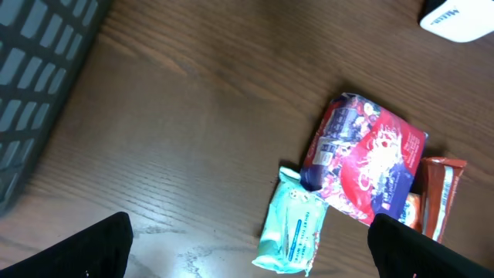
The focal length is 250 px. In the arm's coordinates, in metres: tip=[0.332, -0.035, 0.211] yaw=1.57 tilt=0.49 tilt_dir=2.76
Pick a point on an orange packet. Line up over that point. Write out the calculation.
Orange packet: at (443, 169)
Spot straight below the gripper: (213, 165)
Offset right in the picture ≈ 0.299 m
Offset up in the picture ≈ -0.005 m
Picture right, in the arm's axes = (cos(yaw), sin(yaw)) = (cos(1.57), sin(1.57)) = (0.001, 1.000)
Picture up, in the arm's axes = (-sin(yaw), cos(yaw)) = (-1.000, 0.001)
Move = offset right * picture right + offset up * picture up = 0.299 * (0.001, 1.000) + (-0.005) * (-1.000, 0.001) = (0.005, 0.299) m
New position = tip + move = (0.332, -0.035) + (0.005, 0.299) = (0.337, 0.264) m
Length of the move = sqrt(0.005^2 + 0.299^2) = 0.299 m
Already lined up (within 0.02 m)? 0.299 >= 0.02, so no
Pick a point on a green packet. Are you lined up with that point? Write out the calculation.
Green packet: at (289, 243)
Spot straight below the gripper: (213, 165)
Offset right in the picture ≈ 0.086 m
Offset up in the picture ≈ -0.089 m
Picture right, in the arm's axes = (cos(yaw), sin(yaw)) = (cos(1.57), sin(1.57)) = (0.001, 1.000)
Picture up, in the arm's axes = (-sin(yaw), cos(yaw)) = (-1.000, 0.001)
Move = offset right * picture right + offset up * picture up = 0.086 * (0.001, 1.000) + (-0.089) * (-1.000, 0.001) = (0.089, 0.086) m
New position = tip + move = (0.332, -0.035) + (0.089, 0.086) = (0.421, 0.051) m
Length of the move = sqrt(0.089^2 + 0.086^2) = 0.124 m
Lined up (within 0.02 m)? 0.124 >= 0.02, so no
